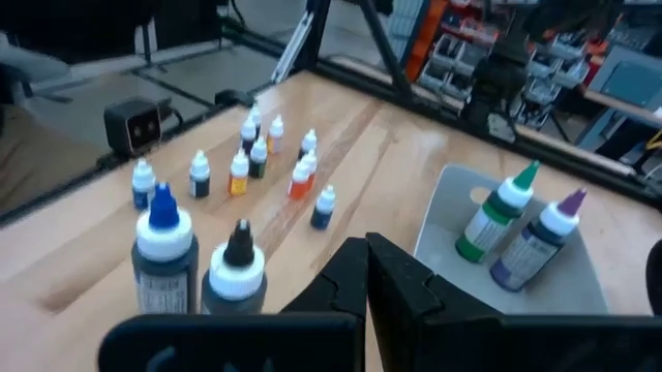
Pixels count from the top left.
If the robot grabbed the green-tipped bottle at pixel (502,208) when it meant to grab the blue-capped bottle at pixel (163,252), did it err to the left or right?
Right.
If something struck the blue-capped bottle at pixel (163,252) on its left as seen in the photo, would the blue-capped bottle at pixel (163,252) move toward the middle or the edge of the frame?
The middle.
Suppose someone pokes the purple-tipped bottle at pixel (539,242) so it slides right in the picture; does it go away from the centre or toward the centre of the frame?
Away from the centre.
